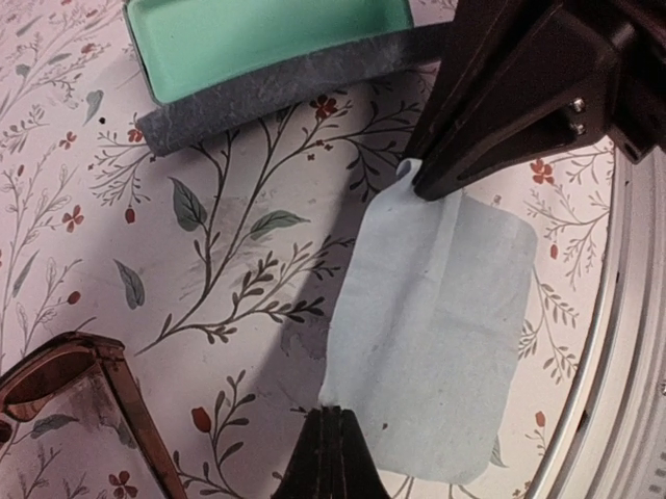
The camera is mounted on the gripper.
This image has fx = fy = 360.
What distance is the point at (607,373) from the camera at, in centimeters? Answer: 14.5cm
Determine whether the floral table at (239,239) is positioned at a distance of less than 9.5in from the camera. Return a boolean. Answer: True
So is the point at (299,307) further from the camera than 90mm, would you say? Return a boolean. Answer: True
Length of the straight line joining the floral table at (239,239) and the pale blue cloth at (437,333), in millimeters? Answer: 97mm
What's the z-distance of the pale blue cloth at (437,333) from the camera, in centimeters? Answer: 14.7cm
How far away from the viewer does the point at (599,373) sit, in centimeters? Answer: 14.5cm
